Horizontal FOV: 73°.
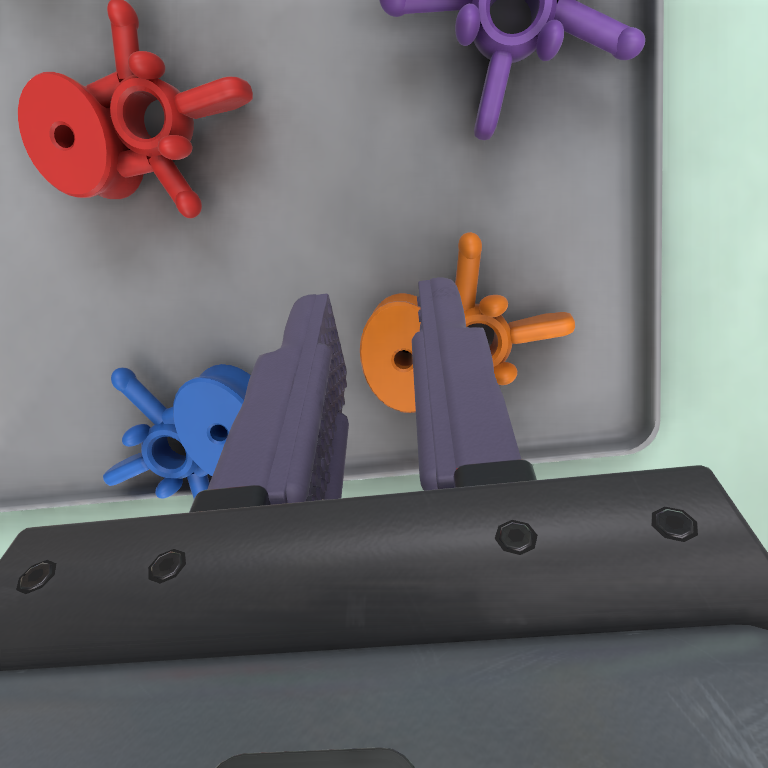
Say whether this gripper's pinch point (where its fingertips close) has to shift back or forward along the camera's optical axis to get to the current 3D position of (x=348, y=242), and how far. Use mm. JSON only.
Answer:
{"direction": "forward", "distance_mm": 59}

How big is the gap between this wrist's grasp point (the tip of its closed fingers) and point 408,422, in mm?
89

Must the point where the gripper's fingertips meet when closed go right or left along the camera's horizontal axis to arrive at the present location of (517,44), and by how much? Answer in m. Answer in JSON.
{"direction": "right", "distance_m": 0.044}

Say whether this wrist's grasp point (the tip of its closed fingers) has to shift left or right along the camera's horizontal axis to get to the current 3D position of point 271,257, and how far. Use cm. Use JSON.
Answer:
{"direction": "left", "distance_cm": 4.6}

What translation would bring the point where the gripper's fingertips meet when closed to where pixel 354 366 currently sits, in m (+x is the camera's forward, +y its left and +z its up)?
(0.076, 0.012, -0.009)

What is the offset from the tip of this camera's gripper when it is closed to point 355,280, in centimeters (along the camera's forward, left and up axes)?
(6.4, 1.1, 2.7)

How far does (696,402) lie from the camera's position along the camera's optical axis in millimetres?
223

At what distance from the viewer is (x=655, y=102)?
17.7 centimetres

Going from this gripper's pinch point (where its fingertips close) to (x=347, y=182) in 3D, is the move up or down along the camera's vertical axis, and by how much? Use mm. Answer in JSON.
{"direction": "up", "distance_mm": 64}

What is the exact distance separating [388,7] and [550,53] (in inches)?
2.18

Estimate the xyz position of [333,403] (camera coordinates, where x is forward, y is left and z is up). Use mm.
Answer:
(135, 13, -5)

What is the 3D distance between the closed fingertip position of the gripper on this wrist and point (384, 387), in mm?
53

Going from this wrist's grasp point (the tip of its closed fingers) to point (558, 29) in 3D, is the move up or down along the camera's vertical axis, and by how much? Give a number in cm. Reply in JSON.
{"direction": "up", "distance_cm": 9.3}

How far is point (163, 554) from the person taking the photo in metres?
0.066

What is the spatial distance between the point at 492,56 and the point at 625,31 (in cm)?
4.2

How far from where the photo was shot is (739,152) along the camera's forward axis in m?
0.192

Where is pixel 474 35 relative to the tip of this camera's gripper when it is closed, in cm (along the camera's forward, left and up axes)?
(1.3, -3.0, 9.6)

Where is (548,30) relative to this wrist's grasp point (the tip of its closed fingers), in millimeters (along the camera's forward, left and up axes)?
(7, -52, 93)

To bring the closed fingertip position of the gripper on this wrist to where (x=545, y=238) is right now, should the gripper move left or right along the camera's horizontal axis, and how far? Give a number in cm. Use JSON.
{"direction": "right", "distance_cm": 6.5}
